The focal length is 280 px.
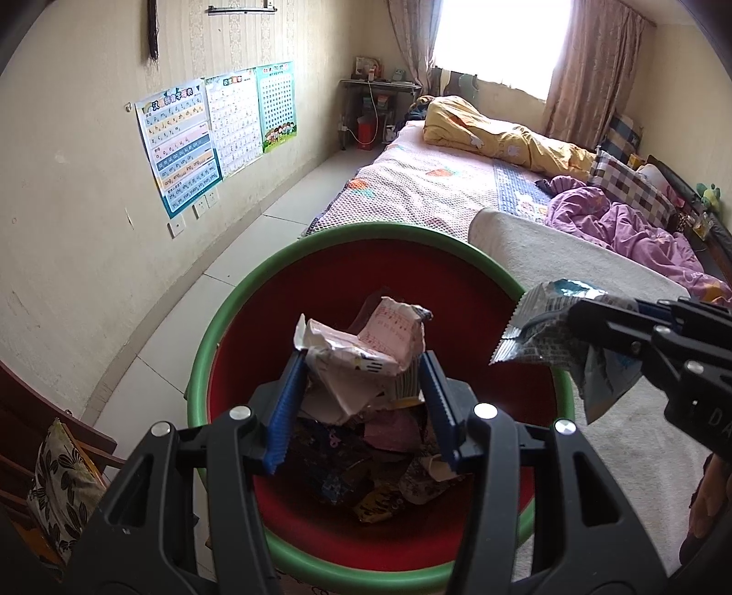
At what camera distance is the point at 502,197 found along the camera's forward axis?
111.6cm

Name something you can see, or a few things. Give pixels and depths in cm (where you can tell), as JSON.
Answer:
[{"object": "crumpled pink-and-white paper wrapper", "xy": [366, 354], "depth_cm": 10.4}, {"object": "yellow quilt", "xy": [503, 137], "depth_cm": 135.4}, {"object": "pink patterned cover", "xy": [435, 183], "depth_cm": 112.1}, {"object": "purple blanket", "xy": [631, 228]}]

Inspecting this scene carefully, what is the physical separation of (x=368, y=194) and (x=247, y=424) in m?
1.009

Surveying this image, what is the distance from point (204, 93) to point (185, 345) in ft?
3.939

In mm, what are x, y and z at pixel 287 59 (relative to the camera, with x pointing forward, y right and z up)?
(1282, -513, 1543)

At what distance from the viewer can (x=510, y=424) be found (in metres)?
0.068

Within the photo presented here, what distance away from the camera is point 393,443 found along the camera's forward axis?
235 millimetres

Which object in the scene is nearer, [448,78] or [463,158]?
[463,158]

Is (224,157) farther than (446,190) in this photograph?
Yes

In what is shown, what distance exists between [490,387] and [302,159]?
2.206 metres

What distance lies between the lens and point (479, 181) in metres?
1.196

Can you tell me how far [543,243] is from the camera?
1.086 feet

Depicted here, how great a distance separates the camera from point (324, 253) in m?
0.210

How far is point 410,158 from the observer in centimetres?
128.3

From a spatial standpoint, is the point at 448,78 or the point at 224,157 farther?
the point at 448,78

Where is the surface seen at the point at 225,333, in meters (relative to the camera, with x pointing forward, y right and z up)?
(0.161, -0.089, -0.023)

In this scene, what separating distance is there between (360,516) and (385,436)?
10.3 cm

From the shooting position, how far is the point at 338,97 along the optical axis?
2114mm
